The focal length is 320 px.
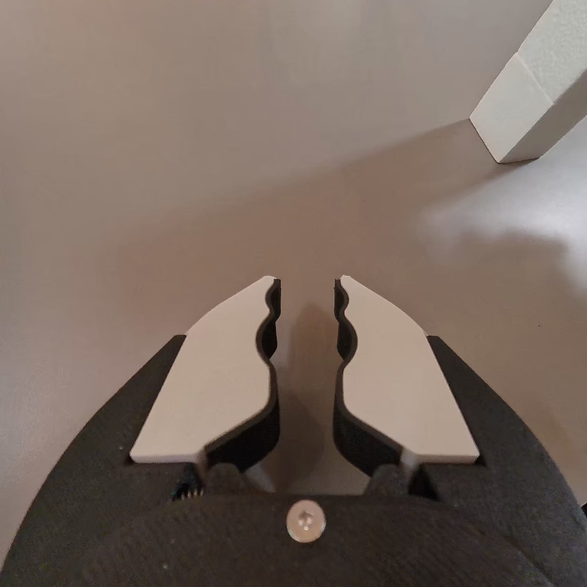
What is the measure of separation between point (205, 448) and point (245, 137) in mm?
201

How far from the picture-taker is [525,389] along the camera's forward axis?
0.560 ft

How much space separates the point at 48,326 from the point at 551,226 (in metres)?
0.313

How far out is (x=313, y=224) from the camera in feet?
0.642

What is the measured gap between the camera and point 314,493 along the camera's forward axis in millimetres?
139

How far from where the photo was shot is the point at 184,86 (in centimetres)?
22.5

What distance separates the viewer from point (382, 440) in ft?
0.210

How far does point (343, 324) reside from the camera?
0.101 meters

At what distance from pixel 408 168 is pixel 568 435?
0.190 m

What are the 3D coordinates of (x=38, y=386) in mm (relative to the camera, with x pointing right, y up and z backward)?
(-108, -41, -143)

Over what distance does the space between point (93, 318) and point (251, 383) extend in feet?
0.377

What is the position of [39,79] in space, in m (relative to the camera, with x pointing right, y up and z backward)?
(-0.152, 0.128, -0.209)

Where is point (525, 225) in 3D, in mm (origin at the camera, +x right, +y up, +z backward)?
(167, 47, -219)

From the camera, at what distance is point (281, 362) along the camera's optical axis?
0.526 feet

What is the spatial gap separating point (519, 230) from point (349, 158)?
0.424 ft

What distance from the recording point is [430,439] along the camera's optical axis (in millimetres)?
63

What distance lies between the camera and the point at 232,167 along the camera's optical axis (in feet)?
0.670
